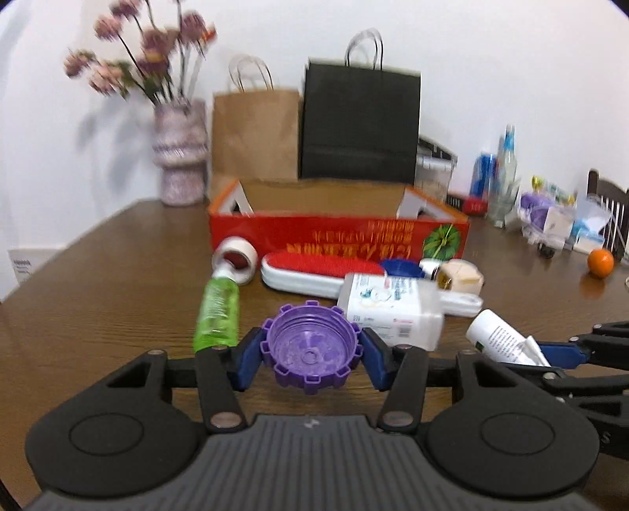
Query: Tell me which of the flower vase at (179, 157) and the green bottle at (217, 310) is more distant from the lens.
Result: It's the flower vase.
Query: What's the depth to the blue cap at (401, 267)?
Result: Around 33.0 centimetres.
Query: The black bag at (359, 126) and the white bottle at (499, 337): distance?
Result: It comes to 53.0 centimetres.
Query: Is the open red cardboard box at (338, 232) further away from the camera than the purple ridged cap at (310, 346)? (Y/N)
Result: Y
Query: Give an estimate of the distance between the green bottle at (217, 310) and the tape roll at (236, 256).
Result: Straight line: 9.9 centimetres.
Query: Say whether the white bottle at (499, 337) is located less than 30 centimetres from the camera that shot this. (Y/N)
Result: Y
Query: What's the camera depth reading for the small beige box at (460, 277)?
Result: Close to 28.6 centimetres.
